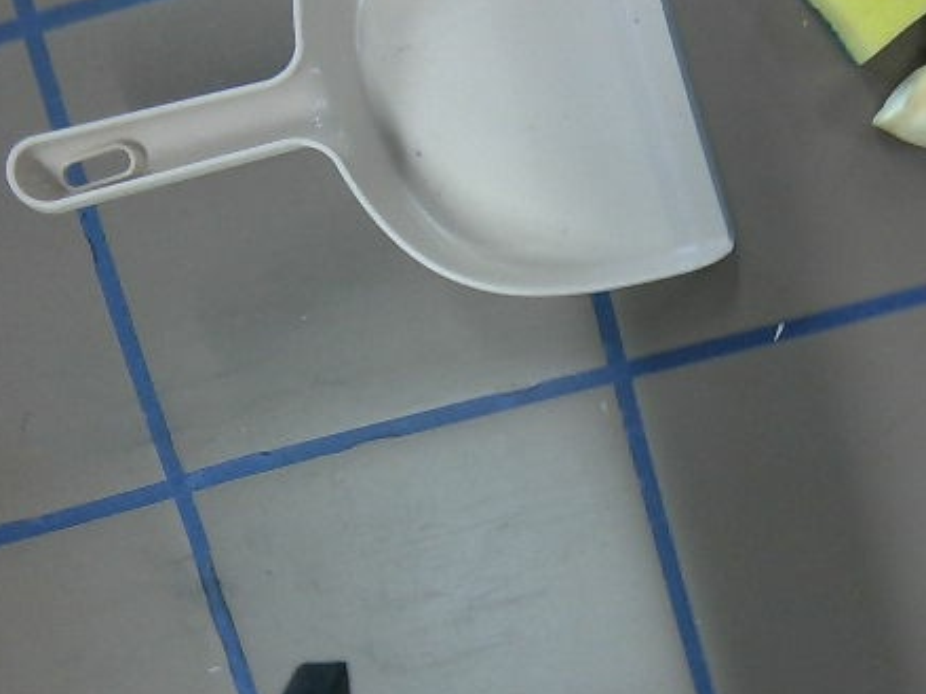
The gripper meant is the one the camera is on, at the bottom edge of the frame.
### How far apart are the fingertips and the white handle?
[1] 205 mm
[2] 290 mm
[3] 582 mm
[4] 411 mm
[4] 411 mm

